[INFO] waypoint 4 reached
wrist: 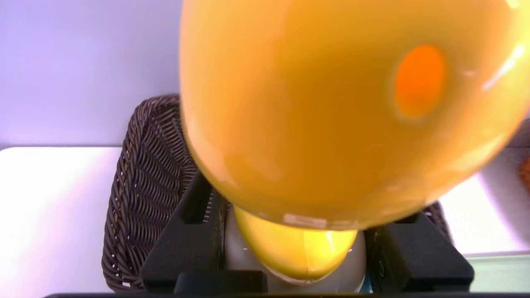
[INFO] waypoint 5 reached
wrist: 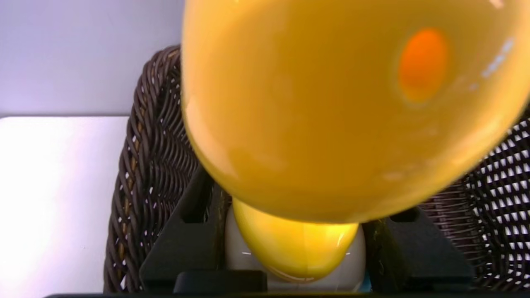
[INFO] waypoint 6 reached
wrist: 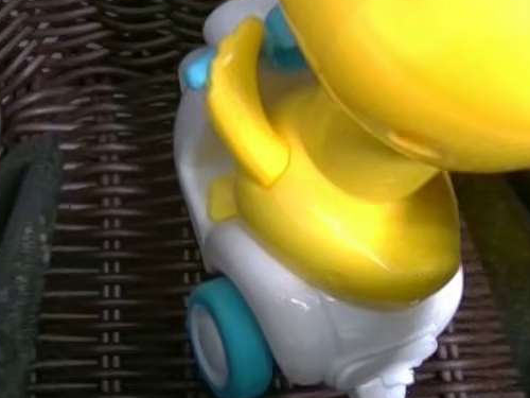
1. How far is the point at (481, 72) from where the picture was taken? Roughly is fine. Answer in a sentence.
It's 0.08 m away.
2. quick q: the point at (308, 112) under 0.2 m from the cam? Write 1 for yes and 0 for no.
1
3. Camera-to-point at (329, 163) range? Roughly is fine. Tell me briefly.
Around 0.11 m.
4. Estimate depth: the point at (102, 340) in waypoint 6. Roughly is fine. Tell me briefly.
Estimated at 0.17 m.
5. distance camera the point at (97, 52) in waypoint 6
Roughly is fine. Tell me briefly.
Estimated at 0.19 m.
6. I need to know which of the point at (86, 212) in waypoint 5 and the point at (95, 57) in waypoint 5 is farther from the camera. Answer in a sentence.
The point at (86, 212) in waypoint 5 is more distant.
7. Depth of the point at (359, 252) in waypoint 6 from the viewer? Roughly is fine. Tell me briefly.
0.11 m or so.
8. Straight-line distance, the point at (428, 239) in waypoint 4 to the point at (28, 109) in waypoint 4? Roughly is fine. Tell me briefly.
Estimated: 0.42 m.
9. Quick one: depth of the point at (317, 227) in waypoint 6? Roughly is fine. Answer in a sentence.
The point at (317, 227) in waypoint 6 sits about 0.11 m away.
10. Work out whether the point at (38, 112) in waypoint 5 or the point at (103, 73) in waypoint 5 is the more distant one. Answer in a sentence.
That's the point at (38, 112) in waypoint 5.
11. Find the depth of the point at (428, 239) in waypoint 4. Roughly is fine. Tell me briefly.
0.08 m, roughly.
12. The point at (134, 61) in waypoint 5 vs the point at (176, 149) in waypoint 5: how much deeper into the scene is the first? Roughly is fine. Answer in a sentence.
The gap is 0.03 m.
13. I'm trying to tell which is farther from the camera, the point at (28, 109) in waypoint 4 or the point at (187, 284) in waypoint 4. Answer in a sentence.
I think the point at (28, 109) in waypoint 4.
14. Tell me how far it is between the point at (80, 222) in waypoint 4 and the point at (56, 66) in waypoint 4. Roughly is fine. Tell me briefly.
Around 0.18 m.
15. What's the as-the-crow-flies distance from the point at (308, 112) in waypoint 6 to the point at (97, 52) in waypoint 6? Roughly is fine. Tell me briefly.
Close to 0.10 m.
